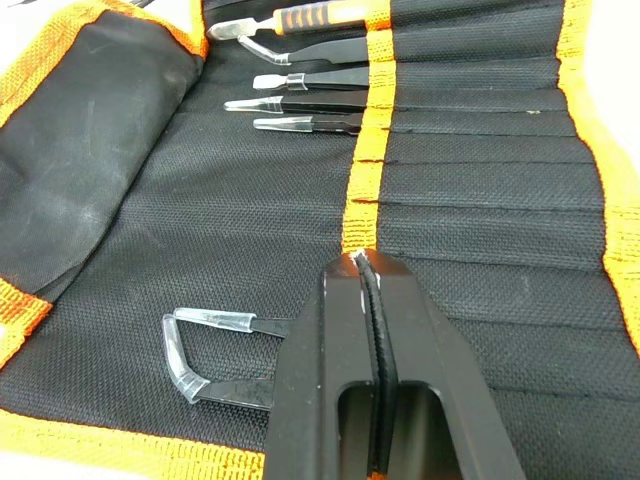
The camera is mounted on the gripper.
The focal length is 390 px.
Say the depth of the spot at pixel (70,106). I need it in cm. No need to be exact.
Approximately 14 cm.

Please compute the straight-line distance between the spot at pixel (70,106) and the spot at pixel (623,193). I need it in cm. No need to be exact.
roughly 18 cm

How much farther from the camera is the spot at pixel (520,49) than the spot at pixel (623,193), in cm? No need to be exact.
Roughly 4 cm farther from the camera.

